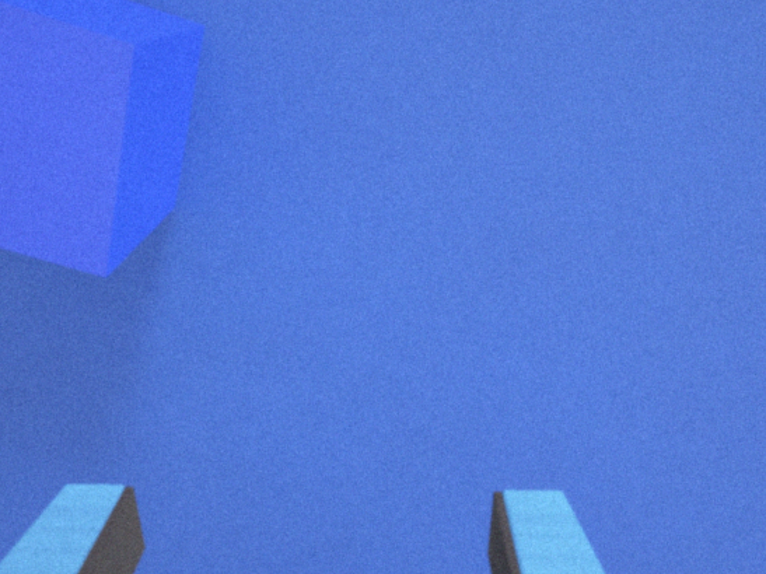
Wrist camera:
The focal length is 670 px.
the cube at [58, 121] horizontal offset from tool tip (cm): 4.9 left
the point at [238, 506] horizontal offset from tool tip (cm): 3.9 left
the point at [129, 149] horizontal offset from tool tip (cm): 3.9 left
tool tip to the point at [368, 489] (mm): 125
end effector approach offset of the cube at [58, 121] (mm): 50
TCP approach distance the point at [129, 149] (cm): 5.4
